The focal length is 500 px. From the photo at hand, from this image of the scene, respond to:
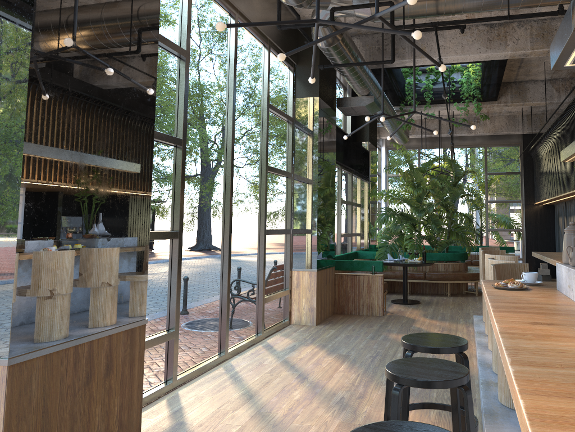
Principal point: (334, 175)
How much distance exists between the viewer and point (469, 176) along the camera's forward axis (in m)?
14.7

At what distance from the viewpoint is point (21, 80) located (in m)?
2.43

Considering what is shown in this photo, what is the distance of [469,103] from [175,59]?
7.61 meters

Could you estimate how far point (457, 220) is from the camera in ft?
48.0

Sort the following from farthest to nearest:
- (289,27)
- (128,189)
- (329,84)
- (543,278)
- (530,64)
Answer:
(543,278) → (530,64) → (329,84) → (289,27) → (128,189)

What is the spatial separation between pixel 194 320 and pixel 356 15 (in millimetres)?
3459

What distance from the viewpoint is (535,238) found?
545 inches

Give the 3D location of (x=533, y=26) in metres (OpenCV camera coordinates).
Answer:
(2.92, -2.21, 7.36)

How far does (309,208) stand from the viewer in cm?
719

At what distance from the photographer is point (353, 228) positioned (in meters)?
11.1

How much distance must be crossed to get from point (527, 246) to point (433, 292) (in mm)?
4813

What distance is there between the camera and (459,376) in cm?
235

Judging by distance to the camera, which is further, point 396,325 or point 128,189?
point 396,325

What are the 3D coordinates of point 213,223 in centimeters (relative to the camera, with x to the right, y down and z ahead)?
(-124, 48, 508)

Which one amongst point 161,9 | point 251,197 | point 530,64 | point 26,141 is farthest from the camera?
point 530,64

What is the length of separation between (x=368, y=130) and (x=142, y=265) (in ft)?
27.4

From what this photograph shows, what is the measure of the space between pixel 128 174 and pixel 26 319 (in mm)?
1036

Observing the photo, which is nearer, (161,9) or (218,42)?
(161,9)

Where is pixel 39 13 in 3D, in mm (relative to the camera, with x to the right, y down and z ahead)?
(-1480, -813, 2494)

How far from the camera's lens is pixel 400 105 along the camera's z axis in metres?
11.0

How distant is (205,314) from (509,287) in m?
3.16

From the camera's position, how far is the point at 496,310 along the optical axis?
211 cm

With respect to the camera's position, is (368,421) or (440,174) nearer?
(368,421)
